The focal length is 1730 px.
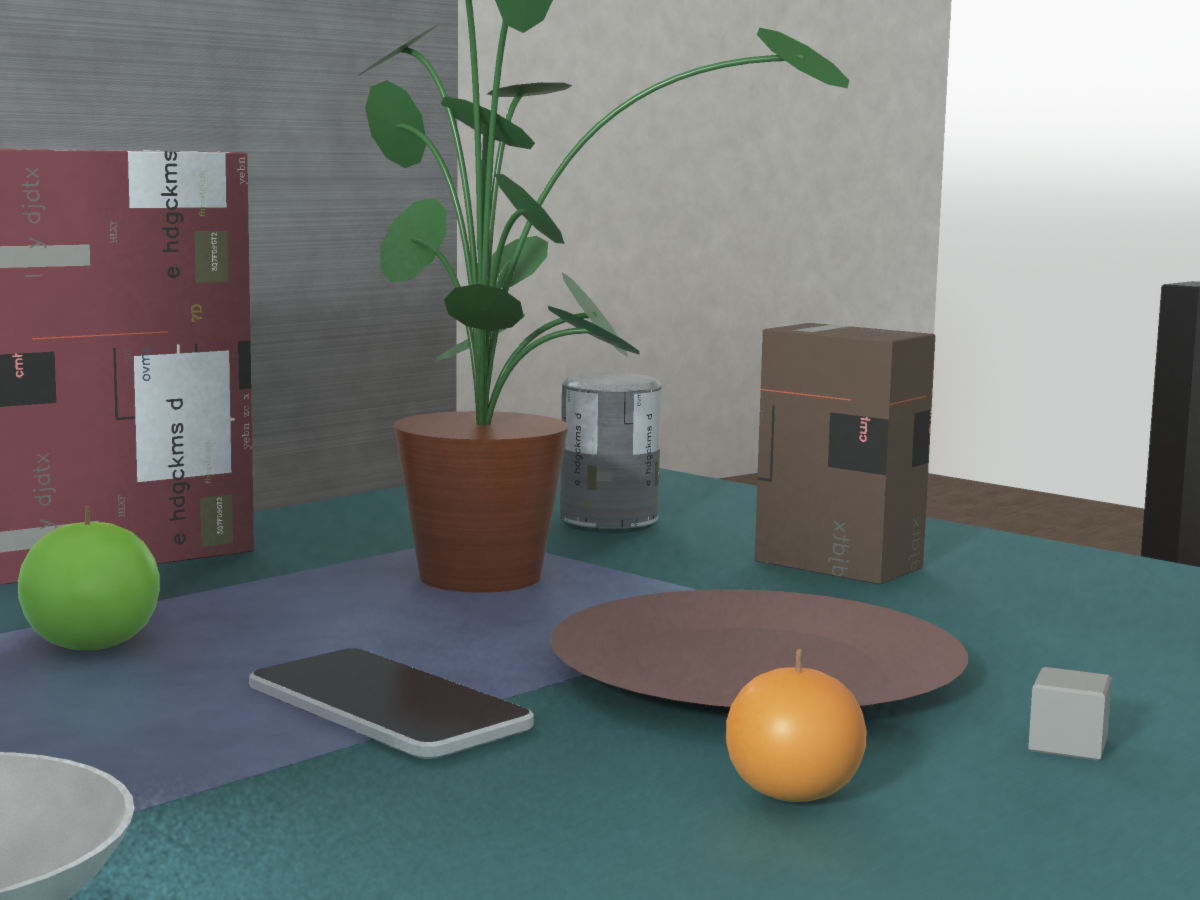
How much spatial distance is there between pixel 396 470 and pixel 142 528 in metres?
0.539

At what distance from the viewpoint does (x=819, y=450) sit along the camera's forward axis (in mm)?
1147

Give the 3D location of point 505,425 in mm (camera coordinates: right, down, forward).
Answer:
(-61, -16, 1111)

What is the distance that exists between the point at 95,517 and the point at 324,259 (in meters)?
0.505

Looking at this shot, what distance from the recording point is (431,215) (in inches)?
46.06

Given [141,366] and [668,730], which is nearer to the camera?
[668,730]

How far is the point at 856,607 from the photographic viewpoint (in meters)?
1.024

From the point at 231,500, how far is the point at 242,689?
30.3cm

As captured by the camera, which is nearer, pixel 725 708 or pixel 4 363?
pixel 725 708

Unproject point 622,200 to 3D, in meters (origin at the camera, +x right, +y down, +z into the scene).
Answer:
(0.070, -0.773, 5.342)

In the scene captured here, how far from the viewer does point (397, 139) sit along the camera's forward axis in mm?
1126

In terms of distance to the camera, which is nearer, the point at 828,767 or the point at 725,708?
the point at 828,767

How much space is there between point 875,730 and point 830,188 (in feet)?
17.096

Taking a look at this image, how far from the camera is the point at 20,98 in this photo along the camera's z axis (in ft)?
4.364

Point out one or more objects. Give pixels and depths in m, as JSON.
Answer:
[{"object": "plate", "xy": [754, 642], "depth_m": 0.980}, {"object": "can", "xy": [610, 452], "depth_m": 1.253}]

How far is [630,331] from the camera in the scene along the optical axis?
544.1 cm

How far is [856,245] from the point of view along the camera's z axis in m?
6.039

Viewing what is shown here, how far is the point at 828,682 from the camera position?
747 millimetres
